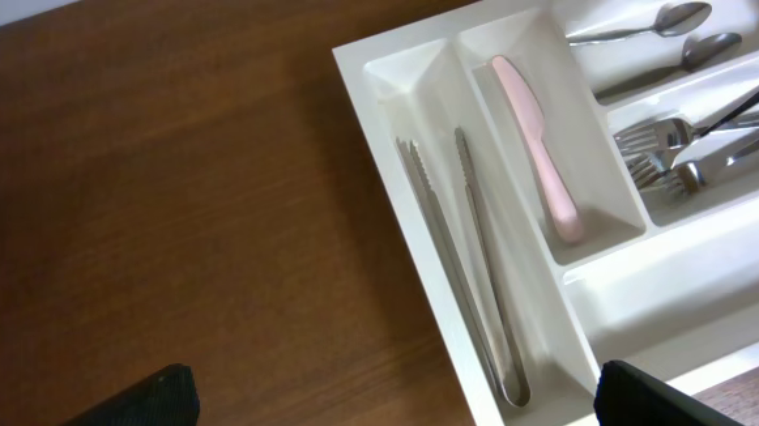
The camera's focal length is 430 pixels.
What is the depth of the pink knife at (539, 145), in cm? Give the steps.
Physical size ≈ 17.0 cm
Edges: (506, 59), (576, 241)
Apparent size = √((576 - 506)² + (241 - 59)²) = 195 px
Depth = focal length · physical size / apparent size = 430 · 17.0 / 195 = 37.5 cm
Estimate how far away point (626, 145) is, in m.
0.370
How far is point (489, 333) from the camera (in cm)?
34.4
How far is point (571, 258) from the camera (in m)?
0.327
